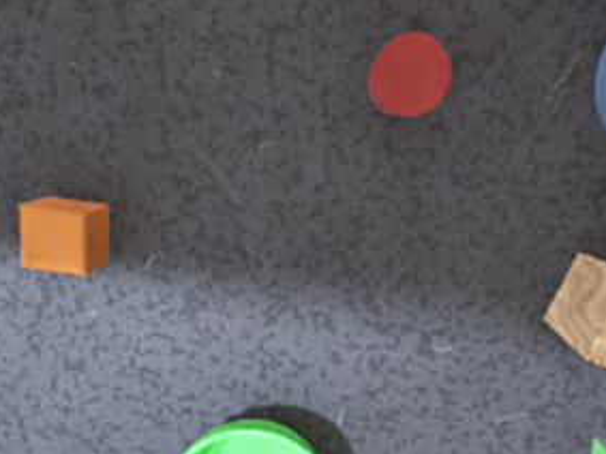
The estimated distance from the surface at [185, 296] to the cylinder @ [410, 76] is 15.9 cm.
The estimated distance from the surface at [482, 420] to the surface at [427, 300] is 8.3 cm.
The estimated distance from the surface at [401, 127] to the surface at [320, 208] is 5.6 cm.
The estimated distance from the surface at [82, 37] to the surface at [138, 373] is 17.3 cm.
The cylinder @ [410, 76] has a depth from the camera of 22.0 cm.
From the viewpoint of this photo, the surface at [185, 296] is 28.5 cm away.
